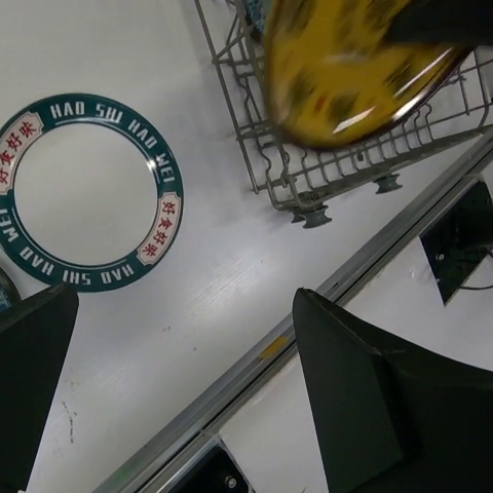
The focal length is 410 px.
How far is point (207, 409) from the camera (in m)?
0.435
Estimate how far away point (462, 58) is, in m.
0.218
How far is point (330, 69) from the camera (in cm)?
21.0
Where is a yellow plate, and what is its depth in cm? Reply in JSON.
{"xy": [340, 86], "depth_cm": 21.4}
